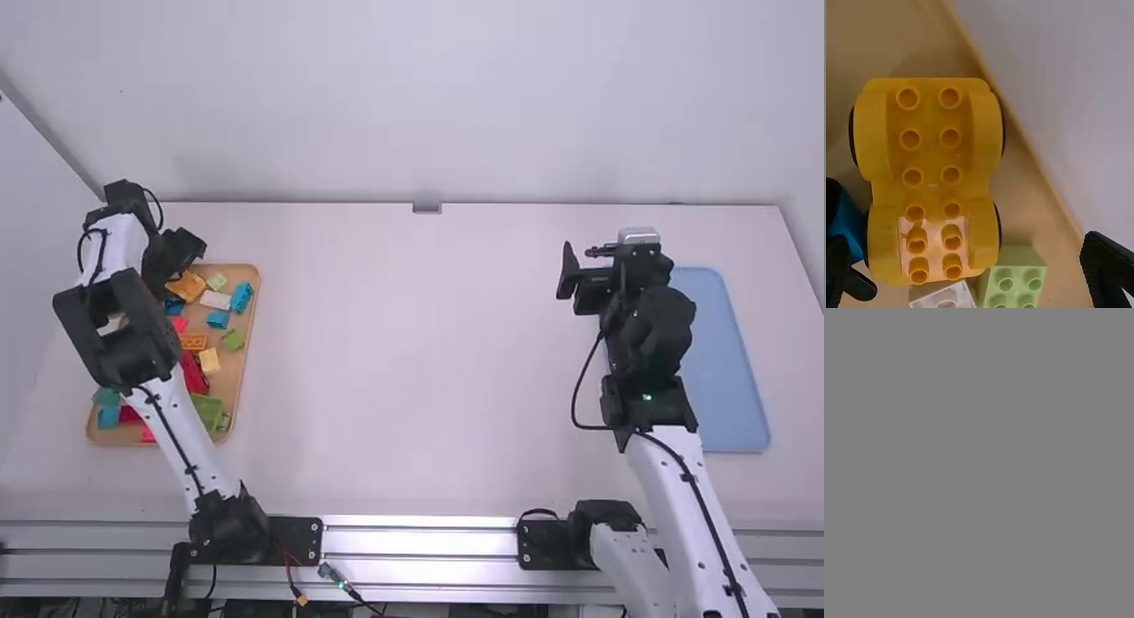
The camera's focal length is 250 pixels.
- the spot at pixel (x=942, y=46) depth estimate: 11.6 cm
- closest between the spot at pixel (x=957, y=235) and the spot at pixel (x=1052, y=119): the spot at pixel (x=957, y=235)
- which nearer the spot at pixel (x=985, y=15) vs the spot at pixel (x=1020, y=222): the spot at pixel (x=985, y=15)
